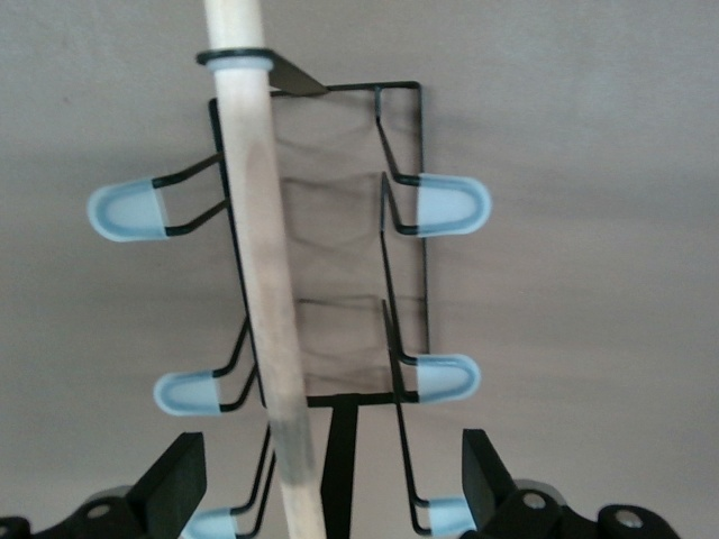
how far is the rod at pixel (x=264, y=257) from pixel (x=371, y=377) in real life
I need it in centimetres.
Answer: Around 24.8 centimeters
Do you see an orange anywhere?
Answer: No
